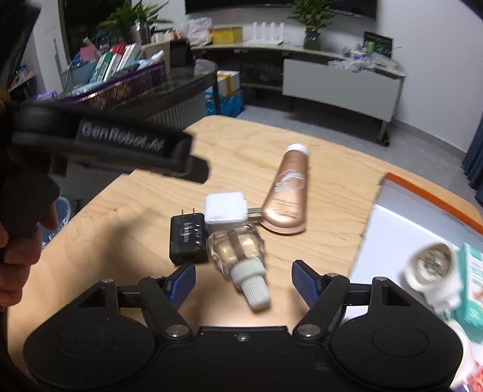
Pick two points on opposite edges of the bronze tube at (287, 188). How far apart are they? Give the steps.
True size ~ 4.2 cm
Endpoints: (270, 188), (308, 190)
Size in pixels = sqrt((308 - 270)**2 + (190 - 188)**2) = 38 px
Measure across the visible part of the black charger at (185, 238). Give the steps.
True size ~ 3.4 cm
Endpoints: (169, 239), (206, 238)
Size in pixels = sqrt((206 - 169)**2 + (239 - 238)**2) = 37 px
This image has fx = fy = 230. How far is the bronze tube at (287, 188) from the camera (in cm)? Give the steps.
Depth = focal length * true size / size in pixels = 230 * 4.2 / 38 = 25.4 cm
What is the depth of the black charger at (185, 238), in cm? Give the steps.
Depth = focal length * true size / size in pixels = 230 * 3.4 / 37 = 21.1 cm
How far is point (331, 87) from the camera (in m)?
0.944
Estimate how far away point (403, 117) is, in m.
1.185
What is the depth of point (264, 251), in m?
0.194
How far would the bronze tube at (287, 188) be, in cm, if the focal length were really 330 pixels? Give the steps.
Depth = focal length * true size / size in pixels = 330 * 4.2 / 38 = 36.5 cm
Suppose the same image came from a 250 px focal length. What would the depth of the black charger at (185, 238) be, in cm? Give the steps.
Depth = focal length * true size / size in pixels = 250 * 3.4 / 37 = 23.0 cm
